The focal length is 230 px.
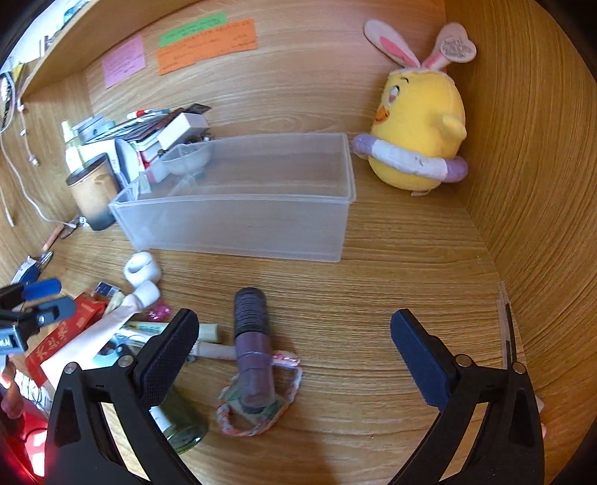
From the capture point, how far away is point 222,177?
0.339m

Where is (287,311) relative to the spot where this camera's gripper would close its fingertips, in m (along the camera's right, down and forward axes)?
(-0.007, 0.016, 0.054)

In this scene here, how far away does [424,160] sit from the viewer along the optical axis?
20.2cm

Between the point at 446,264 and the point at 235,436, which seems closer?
the point at 235,436

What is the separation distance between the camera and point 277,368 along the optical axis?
0.489ft

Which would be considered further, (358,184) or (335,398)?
(358,184)

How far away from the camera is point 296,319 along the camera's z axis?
0.178 meters

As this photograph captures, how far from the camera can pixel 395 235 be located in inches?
9.30

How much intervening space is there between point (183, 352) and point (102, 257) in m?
0.293

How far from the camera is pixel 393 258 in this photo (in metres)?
0.213

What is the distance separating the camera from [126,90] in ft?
1.058

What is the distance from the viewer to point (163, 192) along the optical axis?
0.962 ft

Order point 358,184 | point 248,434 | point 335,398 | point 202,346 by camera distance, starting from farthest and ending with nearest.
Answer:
point 358,184 > point 202,346 > point 335,398 > point 248,434

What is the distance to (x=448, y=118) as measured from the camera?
157 millimetres

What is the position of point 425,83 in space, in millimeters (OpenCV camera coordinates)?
(152, -189, 183)

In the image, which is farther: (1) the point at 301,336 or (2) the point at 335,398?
(1) the point at 301,336

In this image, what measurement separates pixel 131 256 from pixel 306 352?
251mm

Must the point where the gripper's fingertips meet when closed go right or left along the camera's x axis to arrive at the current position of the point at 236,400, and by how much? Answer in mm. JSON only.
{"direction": "left", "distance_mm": 39}

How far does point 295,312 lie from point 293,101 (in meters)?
0.345

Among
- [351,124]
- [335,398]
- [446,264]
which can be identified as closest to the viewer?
[335,398]

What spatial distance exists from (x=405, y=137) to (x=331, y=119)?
18.0 cm

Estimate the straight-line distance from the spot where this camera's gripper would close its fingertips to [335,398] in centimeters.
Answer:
7.1

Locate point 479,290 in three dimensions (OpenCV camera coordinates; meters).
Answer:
(0.185, 0.042, 0.171)

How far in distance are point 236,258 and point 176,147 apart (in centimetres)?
22.0

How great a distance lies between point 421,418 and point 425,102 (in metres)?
0.296

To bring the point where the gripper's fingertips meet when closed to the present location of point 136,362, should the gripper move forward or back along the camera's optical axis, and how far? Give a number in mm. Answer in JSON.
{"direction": "back", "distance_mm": 69}

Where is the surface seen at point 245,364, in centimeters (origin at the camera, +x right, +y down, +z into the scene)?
(-2.9, 6.9, 12.1)
